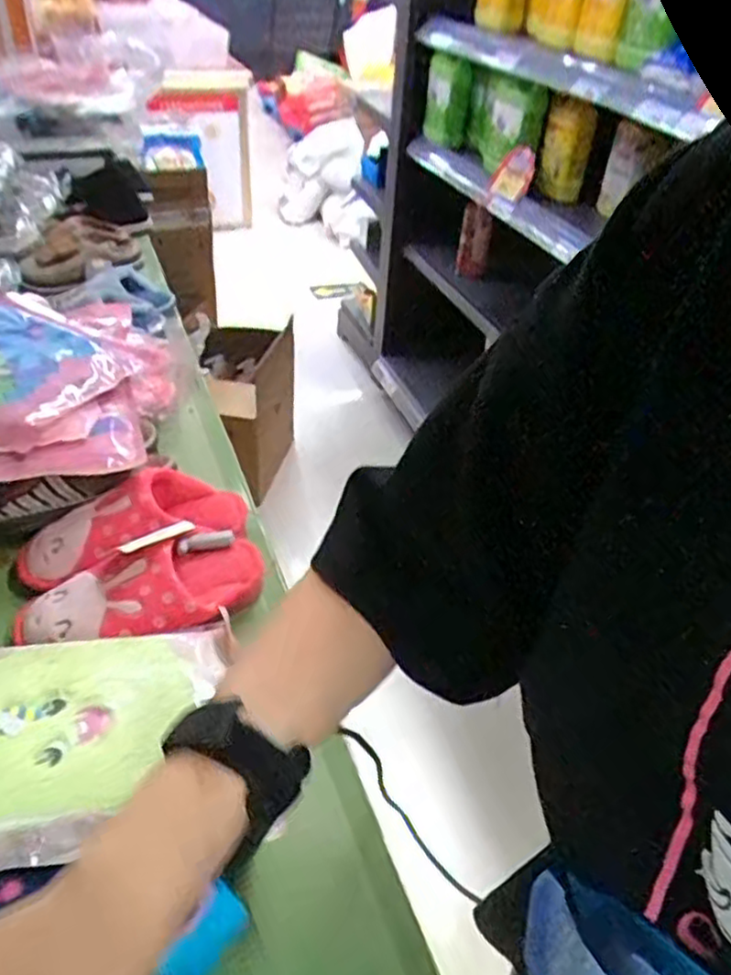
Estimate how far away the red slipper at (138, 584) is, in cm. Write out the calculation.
Edge pixels: (20, 608), (265, 581)
Actual size parallel to the image plane ~ 20.6 cm
Size in pixels = sqrt((265 - 20)**2 + (608 - 581)**2) = 246 px
Focal length ~ 710 px
Distance = focal length * actual size / size in pixels = 710 * 20.6 / 246 = 59.5 cm
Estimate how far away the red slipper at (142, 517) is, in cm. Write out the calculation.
Edge pixels: (16, 564), (243, 498)
Actual size parallel to the image plane ~ 21.6 cm
Size in pixels = sqrt((243 - 16)**2 + (564 - 498)**2) = 236 px
Distance = focal length * actual size / size in pixels = 710 * 21.6 / 236 = 65.0 cm
